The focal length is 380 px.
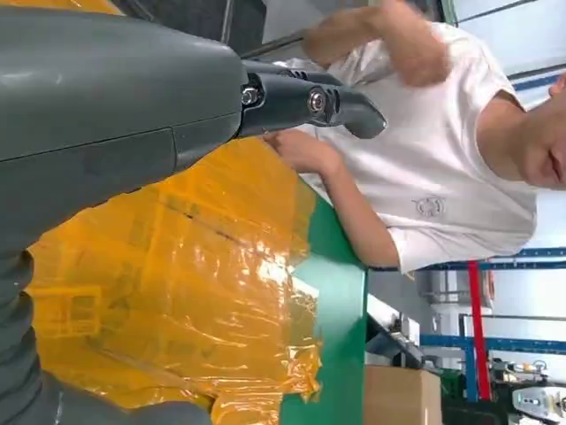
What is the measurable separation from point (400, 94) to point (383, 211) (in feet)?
0.697

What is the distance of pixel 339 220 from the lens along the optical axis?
0.727 m

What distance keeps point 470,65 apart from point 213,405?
62.6 centimetres

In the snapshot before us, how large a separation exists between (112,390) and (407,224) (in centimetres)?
56.6

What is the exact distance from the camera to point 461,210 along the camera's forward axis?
0.668 m

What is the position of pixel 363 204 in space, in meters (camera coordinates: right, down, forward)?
(0.147, -0.014, 0.688)

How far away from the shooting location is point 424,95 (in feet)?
2.091

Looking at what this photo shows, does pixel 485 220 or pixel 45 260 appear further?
pixel 485 220

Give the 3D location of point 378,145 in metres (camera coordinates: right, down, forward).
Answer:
(0.174, -0.121, 0.684)

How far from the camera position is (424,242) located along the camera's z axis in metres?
0.704

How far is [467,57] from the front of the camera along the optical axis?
62.0 centimetres

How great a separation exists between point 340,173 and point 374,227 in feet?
0.408

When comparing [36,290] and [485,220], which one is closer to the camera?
[36,290]

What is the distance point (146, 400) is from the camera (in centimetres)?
31.6

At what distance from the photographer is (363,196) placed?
69.3cm

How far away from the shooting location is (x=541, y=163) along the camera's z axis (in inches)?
21.51

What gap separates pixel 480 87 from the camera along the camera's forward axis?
0.612 meters

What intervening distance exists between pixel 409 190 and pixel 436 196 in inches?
1.84

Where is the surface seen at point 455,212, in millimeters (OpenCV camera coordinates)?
(310, 1, 672)

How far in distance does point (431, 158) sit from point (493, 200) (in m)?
0.132
